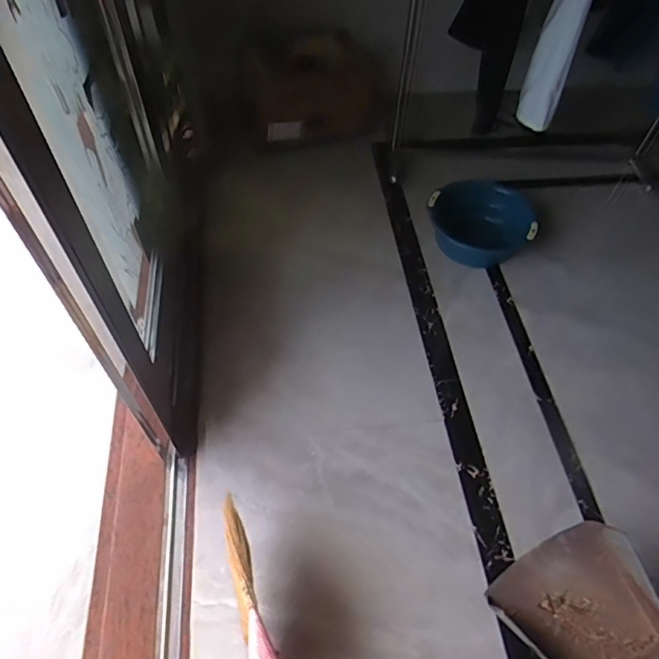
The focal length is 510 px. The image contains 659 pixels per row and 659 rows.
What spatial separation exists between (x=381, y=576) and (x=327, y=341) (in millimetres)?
656

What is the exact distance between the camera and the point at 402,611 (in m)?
1.107

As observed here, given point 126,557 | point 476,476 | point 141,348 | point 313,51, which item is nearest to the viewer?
point 141,348

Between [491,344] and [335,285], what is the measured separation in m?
0.497

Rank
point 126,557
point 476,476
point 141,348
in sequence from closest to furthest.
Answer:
point 141,348 → point 126,557 → point 476,476

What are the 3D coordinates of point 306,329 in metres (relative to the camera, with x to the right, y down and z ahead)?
(-0.069, -0.001, 1.547)

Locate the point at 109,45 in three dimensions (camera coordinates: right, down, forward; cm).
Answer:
(-43.3, -56.0, 100.6)

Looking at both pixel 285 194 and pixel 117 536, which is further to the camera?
pixel 285 194

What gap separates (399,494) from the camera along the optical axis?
1239 mm

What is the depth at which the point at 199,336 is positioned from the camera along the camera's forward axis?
4.803 feet

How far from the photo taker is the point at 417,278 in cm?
161.5

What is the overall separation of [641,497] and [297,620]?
885 millimetres

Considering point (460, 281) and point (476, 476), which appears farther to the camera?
point (460, 281)

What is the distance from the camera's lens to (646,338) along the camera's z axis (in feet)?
4.981

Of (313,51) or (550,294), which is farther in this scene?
(313,51)

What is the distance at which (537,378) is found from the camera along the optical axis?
142.0 centimetres

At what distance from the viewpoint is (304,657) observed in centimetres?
104.1

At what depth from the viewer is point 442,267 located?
1.636 metres

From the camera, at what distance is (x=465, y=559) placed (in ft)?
3.824

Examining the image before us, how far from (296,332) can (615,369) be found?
922mm

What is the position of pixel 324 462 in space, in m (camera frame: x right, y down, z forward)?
(-0.012, 0.326, 1.251)

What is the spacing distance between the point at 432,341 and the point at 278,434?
52.6 cm

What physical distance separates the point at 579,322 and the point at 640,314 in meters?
0.199
